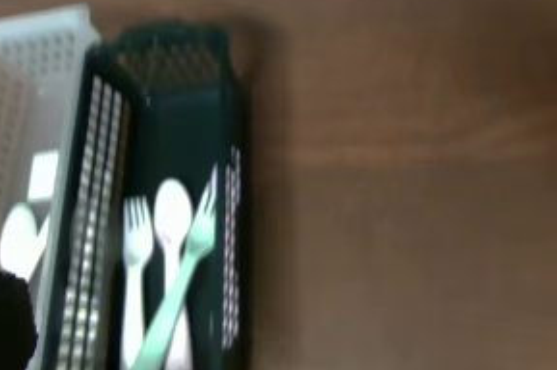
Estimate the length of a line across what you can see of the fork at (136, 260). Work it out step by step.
Actual size ≈ 12.9 cm
Edges: (133, 361), (139, 198)
Apparent size = √((139 - 133)² + (361 - 198)²) = 163 px
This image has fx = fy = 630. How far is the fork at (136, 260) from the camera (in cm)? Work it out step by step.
Depth = focal length · actual size / apparent size = 630 · 12.9 / 163 = 49.9 cm
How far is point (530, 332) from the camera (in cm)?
43.4
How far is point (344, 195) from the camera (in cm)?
50.7
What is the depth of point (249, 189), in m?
0.527
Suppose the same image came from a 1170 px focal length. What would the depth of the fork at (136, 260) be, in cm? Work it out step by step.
Depth = focal length · actual size / apparent size = 1170 · 12.9 / 163 = 92.6 cm
